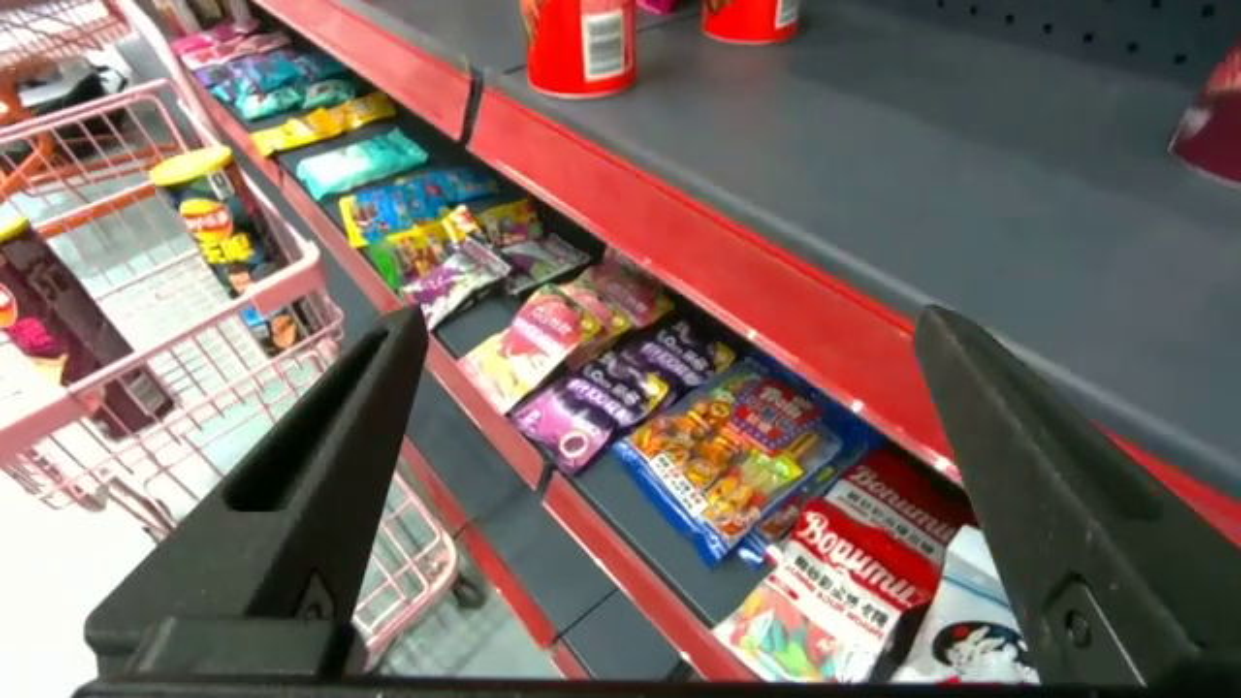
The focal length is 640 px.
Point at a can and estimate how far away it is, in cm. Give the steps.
Pixel: (578, 30)
Endpoints: (528, 49), (635, 49)
Apparent span = 635 - 528 = 107 px
Physical span ≈ 5.6 cm
Distance from the camera = focal length × physical span / apparent span = 640 × 5.6 / 107 = 33.5 cm
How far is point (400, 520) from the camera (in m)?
1.179
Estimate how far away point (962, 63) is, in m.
0.406
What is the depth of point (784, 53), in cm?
41.2
